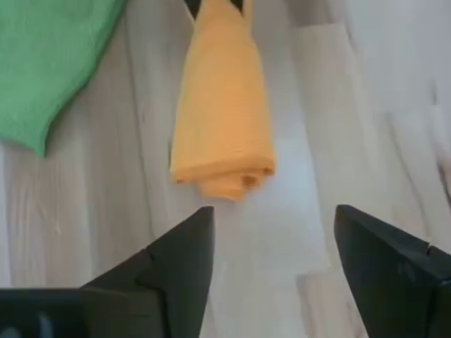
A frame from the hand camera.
[INFO] TCP line-up move for the green towel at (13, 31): Left 0.15m; up 0.06m.
[INFO] viewer distance to the green towel: 0.19m.
